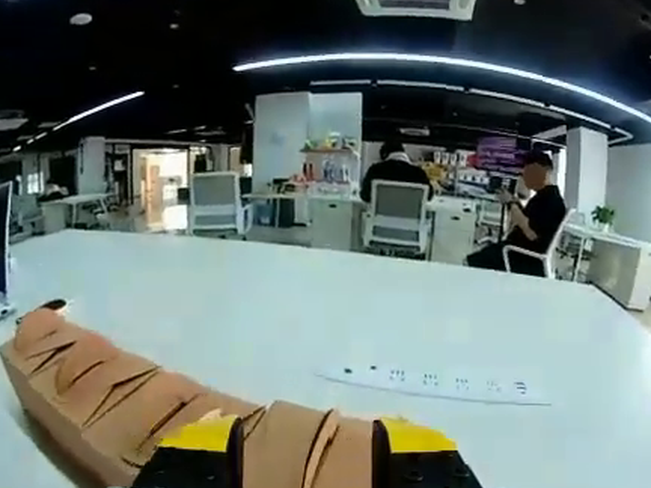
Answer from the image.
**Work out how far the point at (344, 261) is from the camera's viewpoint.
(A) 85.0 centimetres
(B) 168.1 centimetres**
(A)

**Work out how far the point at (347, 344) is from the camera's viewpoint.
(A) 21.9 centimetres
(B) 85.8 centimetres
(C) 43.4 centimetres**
(C)

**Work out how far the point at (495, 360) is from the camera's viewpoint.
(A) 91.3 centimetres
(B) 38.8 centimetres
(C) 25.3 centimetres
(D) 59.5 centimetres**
(B)

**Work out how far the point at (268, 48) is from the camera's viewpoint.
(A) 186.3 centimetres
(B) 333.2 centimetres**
(B)

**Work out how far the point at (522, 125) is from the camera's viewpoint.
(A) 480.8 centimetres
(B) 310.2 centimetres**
(A)

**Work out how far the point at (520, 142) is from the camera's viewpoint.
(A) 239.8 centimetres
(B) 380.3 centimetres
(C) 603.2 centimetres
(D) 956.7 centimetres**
(A)

